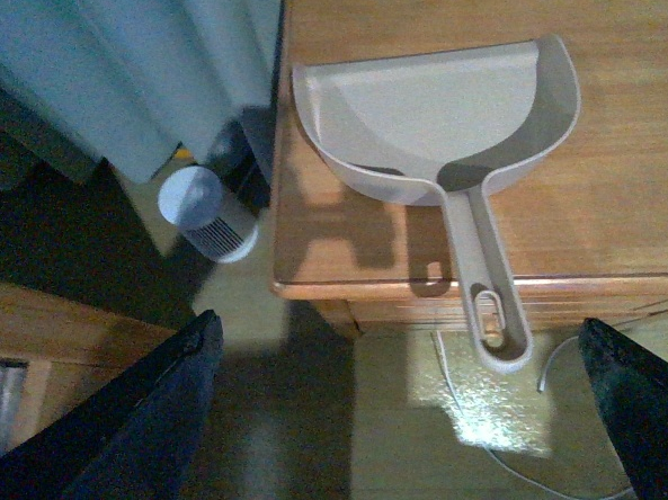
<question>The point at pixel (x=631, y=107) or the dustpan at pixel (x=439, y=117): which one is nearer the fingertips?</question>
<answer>the dustpan</answer>
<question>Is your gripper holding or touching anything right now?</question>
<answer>No, my gripper is open and isn't holding anything.</answer>
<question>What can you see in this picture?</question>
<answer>A light grey dustpan lies on a wooden surface with its handle hanging over the edge, with a white cylindrical object on the floor nearby and blue-grey curtains at the upper left.</answer>
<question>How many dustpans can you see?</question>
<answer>Just one</answer>
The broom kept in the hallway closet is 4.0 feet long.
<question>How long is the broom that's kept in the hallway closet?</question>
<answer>The broom in the hallway closet is 4.0 feet long.</answer>
